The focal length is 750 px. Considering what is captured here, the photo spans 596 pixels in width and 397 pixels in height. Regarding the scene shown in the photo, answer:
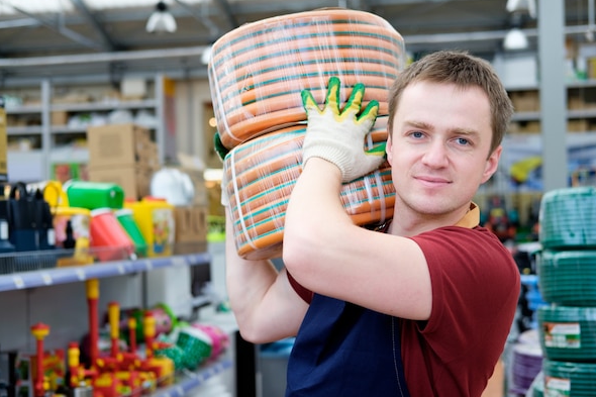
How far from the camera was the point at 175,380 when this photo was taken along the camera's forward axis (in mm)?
3870

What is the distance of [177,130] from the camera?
14866 mm

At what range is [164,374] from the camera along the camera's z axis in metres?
3.77

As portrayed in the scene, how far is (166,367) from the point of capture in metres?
3.77

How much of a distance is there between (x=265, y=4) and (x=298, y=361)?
487 inches

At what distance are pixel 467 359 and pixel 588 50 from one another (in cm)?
1139

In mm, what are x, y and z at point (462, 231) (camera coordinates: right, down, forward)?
(325, 66, 1476)

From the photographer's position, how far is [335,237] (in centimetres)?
133

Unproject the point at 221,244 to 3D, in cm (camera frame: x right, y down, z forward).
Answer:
(-61, 37, 594)

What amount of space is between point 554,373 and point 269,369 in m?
2.45

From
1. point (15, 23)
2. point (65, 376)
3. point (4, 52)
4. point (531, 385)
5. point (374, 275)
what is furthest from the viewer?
point (4, 52)

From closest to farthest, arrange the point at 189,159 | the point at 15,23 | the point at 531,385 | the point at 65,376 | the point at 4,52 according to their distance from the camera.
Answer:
the point at 65,376 < the point at 531,385 < the point at 189,159 < the point at 15,23 < the point at 4,52

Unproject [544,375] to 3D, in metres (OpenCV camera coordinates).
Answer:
(1.19, 0.85, 3.60)

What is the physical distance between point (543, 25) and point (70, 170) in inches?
295

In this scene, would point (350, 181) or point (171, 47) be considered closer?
point (350, 181)

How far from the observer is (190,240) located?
457cm

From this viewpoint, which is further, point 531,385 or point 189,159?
point 189,159

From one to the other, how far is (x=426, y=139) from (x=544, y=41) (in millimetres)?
3659

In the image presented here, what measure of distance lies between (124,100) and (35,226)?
10920 mm

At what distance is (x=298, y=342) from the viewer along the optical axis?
160cm

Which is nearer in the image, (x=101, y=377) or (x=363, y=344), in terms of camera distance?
(x=363, y=344)

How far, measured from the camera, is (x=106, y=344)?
13.0ft

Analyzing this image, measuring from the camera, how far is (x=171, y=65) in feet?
48.5
